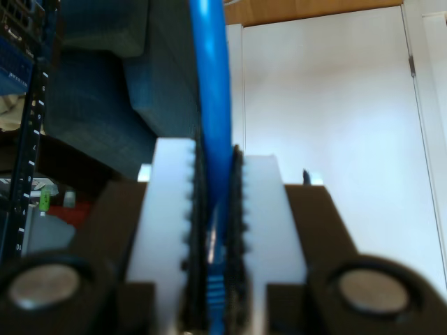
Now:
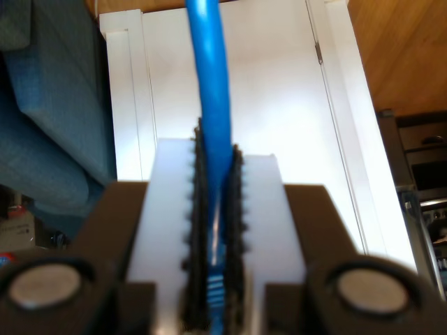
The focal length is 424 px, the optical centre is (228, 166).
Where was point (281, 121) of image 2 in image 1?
[366, 131]
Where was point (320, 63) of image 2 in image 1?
[413, 76]
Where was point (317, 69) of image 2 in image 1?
[409, 82]
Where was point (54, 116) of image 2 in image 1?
[158, 114]
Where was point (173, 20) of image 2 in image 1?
[270, 33]
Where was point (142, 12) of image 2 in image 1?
[243, 26]
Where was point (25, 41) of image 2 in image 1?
[140, 50]
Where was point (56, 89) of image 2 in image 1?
[161, 92]
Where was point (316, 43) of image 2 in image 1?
[410, 56]
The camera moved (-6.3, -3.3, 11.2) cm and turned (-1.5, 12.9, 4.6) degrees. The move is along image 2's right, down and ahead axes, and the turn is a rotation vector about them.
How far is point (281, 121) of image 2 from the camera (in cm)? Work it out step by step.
Same point in image 1: (366, 131)
Lens distortion: small
Without the rotation = (366, 131) rotated by (1.5, -12.9, -4.6) degrees = (263, 115)
Disparity in x = 263 - 281 = -18 px
Pixels from centre = 263 - 228 = 35 px
Depth = (focal length * move right - pixels from centre * move ahead) / disparity = (424 * (-6.3) - 35 * 11.2) / (-18) = (-2671.2 - 392) / (-18) = -3063.2 / (-18) = 170.2 cm
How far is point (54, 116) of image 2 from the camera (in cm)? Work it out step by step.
Same point in image 1: (158, 114)
Lens distortion: small
Without the rotation = (158, 114) rotated by (1.5, -12.9, -4.6) degrees = (49, 109)
Disparity in y = 109 - 116 = -7 px, too small to triangulate
Estimated depth: about 109.8 cm
